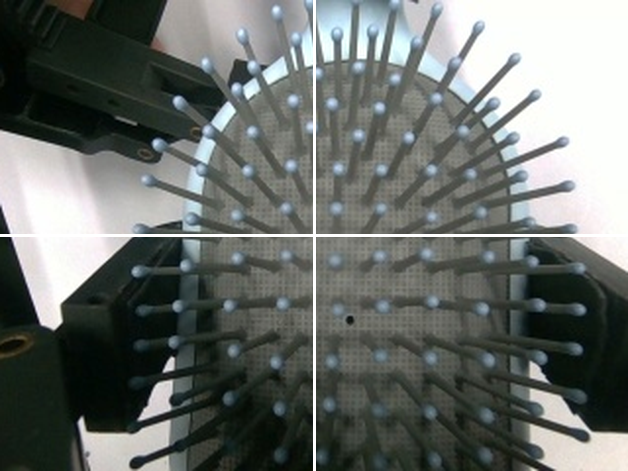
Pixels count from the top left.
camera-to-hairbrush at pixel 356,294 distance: 7.7 centimetres
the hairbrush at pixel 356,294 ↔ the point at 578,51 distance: 13.5 centimetres
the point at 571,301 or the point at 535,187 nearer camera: the point at 571,301
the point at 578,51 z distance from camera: 15.0 centimetres
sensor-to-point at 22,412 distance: 4.8 centimetres
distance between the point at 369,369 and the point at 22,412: 5.2 centimetres
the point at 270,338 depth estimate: 7.5 centimetres
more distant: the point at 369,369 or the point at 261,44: the point at 261,44
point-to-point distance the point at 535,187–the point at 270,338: 12.0 centimetres
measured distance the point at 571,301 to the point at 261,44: 13.4 centimetres
